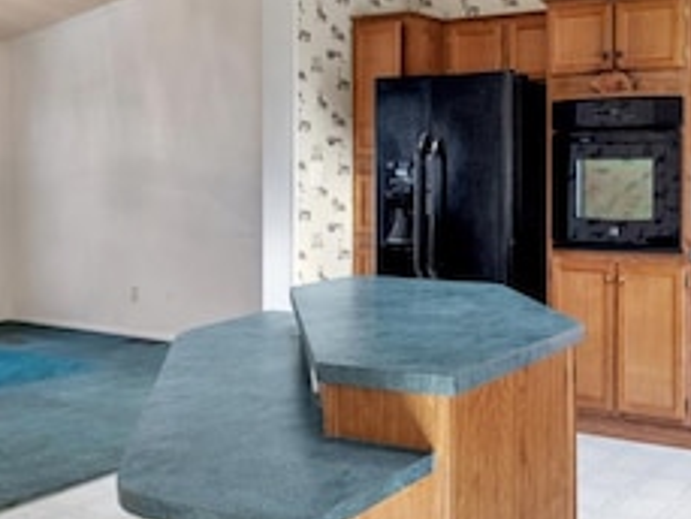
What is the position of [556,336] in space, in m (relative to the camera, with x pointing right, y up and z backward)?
(0.47, -0.17, -1.92)

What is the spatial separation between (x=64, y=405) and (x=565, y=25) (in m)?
3.31

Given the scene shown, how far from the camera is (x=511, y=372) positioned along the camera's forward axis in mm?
1846

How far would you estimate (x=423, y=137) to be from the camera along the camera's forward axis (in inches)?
173

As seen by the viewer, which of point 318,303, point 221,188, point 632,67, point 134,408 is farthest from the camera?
point 221,188

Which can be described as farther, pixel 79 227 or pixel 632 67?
pixel 79 227

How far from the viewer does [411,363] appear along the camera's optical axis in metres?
1.67

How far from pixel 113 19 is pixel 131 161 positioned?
1.06m

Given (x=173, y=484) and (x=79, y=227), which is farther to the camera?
(x=79, y=227)

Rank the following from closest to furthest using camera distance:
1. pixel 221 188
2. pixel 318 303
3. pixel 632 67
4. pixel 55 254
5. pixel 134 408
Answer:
pixel 318 303 → pixel 632 67 → pixel 134 408 → pixel 221 188 → pixel 55 254

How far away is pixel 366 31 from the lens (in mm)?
4708

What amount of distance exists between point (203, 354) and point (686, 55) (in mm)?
2531

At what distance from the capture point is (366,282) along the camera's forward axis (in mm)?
2858

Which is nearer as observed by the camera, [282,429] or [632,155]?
[282,429]

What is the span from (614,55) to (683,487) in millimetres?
1947

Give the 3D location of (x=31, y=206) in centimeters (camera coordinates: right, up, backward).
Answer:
(-237, 47, -770)

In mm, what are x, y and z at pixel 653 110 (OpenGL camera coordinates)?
(1416, 685, -3799)

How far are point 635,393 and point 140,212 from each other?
4.12 m

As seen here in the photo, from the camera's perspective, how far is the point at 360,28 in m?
4.74

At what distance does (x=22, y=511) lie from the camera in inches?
147

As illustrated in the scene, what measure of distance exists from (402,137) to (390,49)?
52 centimetres

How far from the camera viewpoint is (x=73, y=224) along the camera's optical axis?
7353 mm

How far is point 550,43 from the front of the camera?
4.13 metres
